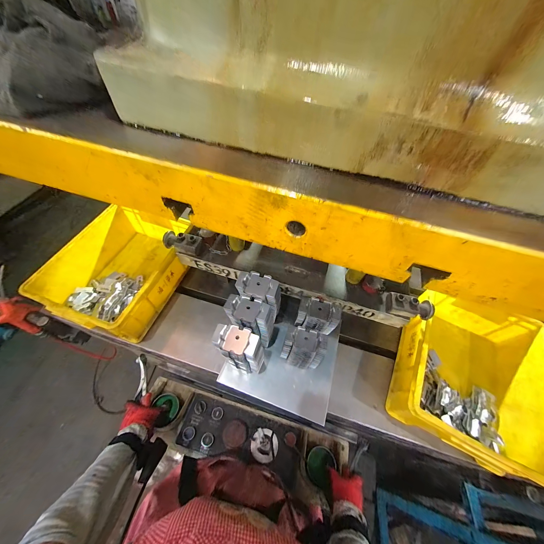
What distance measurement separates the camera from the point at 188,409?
0.631m

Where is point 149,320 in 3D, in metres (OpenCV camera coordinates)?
(-0.322, 0.128, 0.605)

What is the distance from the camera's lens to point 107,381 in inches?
56.90

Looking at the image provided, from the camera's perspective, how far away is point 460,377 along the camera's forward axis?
591 mm

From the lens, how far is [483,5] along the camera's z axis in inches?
5.95

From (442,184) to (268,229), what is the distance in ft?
0.592

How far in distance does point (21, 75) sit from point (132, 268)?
0.543m

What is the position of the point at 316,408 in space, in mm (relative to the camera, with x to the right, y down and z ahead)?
(103, 316, 535)

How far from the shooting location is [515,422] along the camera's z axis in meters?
0.502

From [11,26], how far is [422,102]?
45.0cm

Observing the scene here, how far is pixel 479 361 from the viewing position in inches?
24.67

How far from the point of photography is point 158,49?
216mm

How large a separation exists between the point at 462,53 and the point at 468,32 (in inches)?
0.43

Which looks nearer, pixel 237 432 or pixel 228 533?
pixel 228 533

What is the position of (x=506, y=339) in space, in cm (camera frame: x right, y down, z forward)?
(62.1, 17.9, 60.8)

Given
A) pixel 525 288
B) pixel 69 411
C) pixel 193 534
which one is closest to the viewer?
pixel 193 534

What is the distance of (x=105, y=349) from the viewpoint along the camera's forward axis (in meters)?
1.508

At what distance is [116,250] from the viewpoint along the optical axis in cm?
71.7

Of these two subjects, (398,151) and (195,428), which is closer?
(398,151)

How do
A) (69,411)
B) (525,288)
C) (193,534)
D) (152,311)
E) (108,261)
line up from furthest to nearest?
(69,411) → (108,261) → (152,311) → (525,288) → (193,534)

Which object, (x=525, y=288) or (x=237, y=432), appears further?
(x=237, y=432)

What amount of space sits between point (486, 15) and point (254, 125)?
18.0 centimetres

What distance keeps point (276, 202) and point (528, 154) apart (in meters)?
0.210
